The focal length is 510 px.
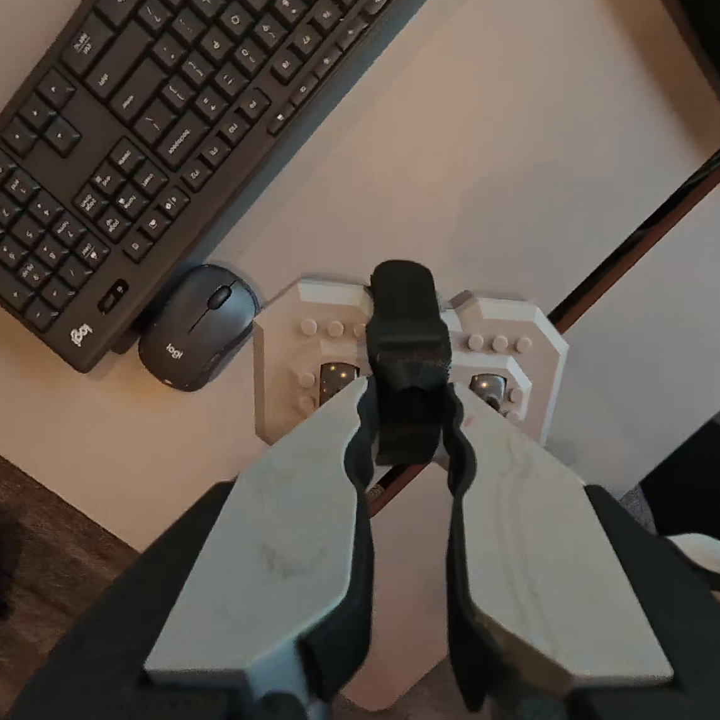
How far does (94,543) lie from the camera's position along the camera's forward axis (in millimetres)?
1234

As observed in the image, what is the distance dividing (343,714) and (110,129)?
1.473 meters

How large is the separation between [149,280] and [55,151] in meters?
0.097

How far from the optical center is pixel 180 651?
6.4cm

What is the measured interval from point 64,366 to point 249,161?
0.211 metres

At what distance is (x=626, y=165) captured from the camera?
39.6 cm

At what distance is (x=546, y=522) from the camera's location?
0.262ft

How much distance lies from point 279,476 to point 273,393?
0.067m

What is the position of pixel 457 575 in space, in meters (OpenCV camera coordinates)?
(0.015, 0.033, 0.071)

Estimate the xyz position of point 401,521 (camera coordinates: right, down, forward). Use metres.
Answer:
(0.039, 0.147, 0.435)

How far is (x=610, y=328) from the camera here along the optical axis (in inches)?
16.23

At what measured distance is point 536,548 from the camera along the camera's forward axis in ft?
0.245

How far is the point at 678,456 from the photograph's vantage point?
61.2 cm

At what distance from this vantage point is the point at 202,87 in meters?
0.365

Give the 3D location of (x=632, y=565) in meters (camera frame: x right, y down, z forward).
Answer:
(0.042, 0.032, 0.070)

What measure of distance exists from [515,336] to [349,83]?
0.970ft

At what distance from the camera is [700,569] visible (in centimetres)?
19.4
